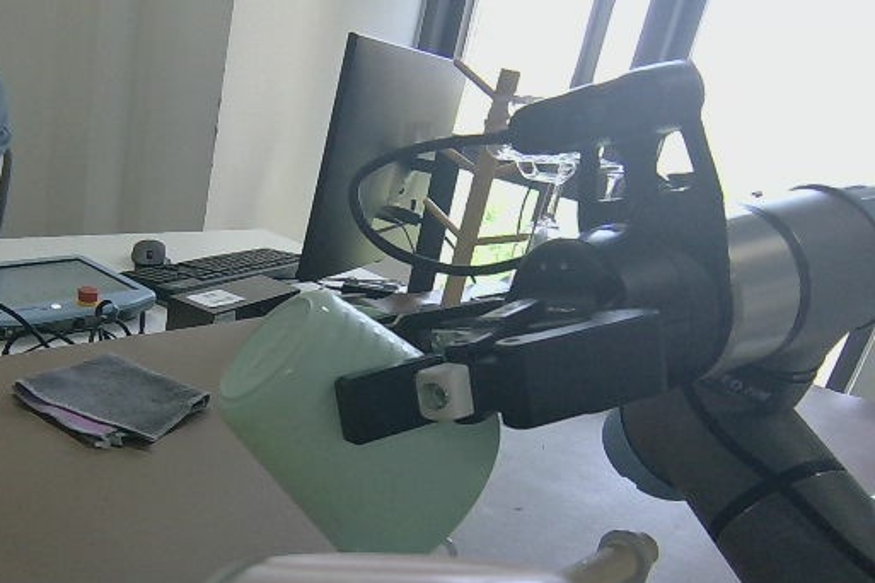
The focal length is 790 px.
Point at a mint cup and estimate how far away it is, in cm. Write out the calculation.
Location: (394, 493)
Edges: (250, 339), (460, 521)
Apparent span = sqrt((460 - 250)**2 + (521 - 339)**2) = 278 px
Physical span ~ 10.7 cm
Distance from the camera = focal length * physical span / apparent span = 790 * 10.7 / 278 = 30.4 cm
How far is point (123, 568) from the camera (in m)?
0.494
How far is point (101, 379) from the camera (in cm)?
71.7
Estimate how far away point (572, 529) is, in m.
0.650
